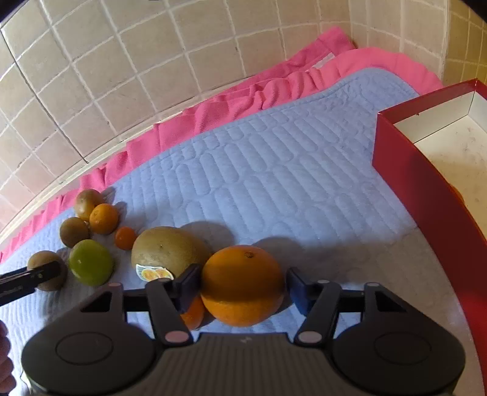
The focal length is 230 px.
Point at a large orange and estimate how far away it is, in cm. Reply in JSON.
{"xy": [243, 284], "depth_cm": 12.0}
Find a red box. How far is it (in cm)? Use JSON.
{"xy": [426, 188], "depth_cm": 13.2}
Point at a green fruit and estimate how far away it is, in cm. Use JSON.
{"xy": [91, 261], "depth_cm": 18.6}
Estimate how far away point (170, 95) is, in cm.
29.7
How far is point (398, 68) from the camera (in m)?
0.208
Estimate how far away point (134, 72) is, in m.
0.247
